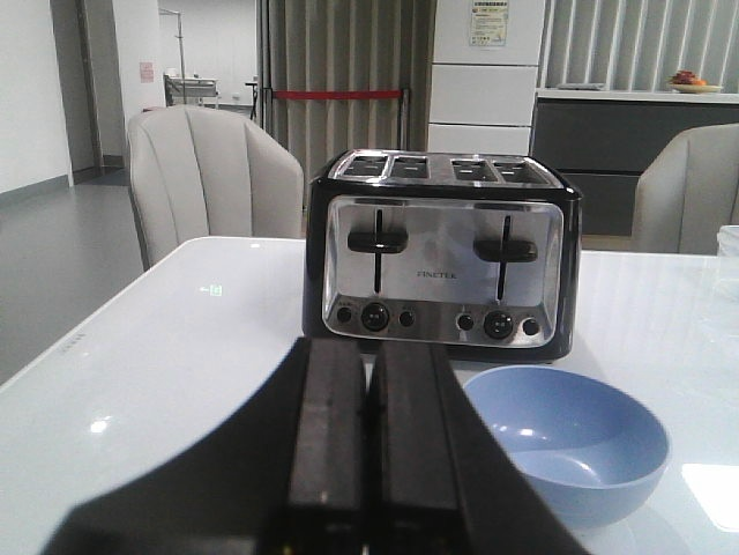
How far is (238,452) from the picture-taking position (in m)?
0.075

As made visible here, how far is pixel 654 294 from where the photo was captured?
0.757 m

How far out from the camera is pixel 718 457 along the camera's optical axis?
0.432 metres

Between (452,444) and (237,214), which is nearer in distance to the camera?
(452,444)

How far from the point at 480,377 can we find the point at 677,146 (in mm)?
1490

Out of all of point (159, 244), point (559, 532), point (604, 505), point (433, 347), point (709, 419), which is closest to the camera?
point (559, 532)

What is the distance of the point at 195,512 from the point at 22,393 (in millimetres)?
515

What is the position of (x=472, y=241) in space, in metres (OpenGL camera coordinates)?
(0.093, 0.010, -0.515)

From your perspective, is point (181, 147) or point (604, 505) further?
point (181, 147)

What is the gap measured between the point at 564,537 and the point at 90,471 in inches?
16.26

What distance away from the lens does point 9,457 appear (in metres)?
0.408

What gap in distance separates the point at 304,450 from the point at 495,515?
2.6 cm

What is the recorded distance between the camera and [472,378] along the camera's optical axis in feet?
1.372

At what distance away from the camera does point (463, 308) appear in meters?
0.535

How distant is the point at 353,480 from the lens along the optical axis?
0.245 feet

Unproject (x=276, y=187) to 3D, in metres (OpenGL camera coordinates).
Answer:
(-0.274, 0.186, -1.650)

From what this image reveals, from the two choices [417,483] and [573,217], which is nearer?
[417,483]

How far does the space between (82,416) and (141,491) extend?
0.455 m

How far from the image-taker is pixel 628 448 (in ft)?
1.277

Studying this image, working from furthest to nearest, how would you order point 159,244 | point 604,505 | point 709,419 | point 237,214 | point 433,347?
point 237,214
point 159,244
point 709,419
point 604,505
point 433,347

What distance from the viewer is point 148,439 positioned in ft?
1.414

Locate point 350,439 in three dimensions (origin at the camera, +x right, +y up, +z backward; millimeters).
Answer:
(-3, -27, -83)

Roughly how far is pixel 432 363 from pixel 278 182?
1.581m
